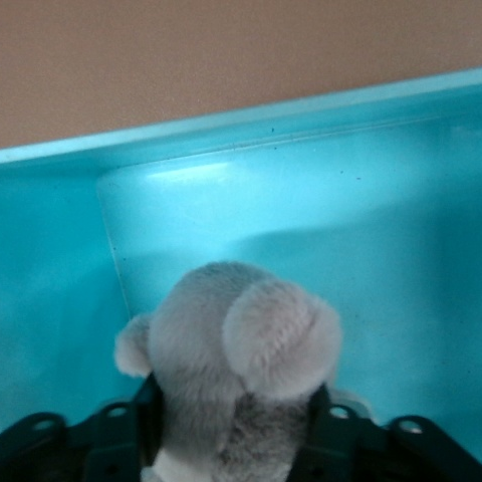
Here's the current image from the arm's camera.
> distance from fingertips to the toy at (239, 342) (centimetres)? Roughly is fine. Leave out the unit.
5
